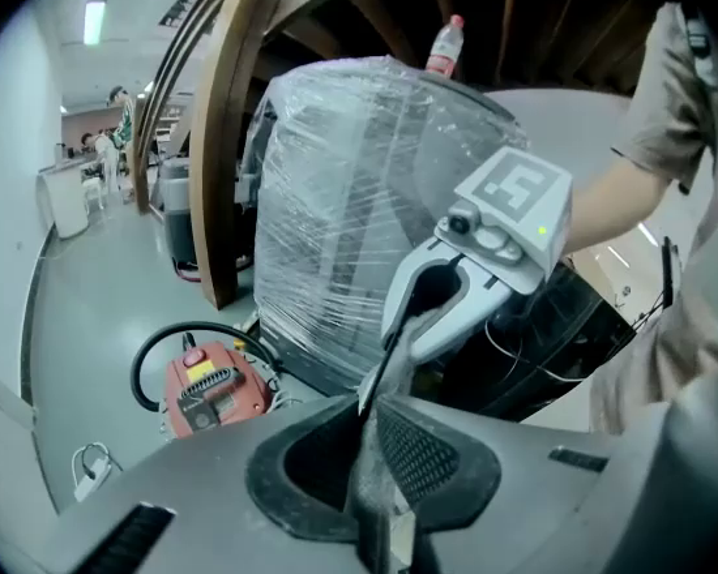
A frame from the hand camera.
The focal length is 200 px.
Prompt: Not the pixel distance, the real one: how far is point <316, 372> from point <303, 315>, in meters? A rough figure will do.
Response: Approx. 0.26m

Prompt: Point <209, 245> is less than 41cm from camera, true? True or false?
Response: False

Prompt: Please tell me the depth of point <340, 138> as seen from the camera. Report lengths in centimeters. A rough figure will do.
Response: Approx. 33cm

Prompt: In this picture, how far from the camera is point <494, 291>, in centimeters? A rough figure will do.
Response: Approx. 13cm

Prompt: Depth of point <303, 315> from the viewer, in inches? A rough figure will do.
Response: Approx. 23in

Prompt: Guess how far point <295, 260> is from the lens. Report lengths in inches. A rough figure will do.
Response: Approx. 20in

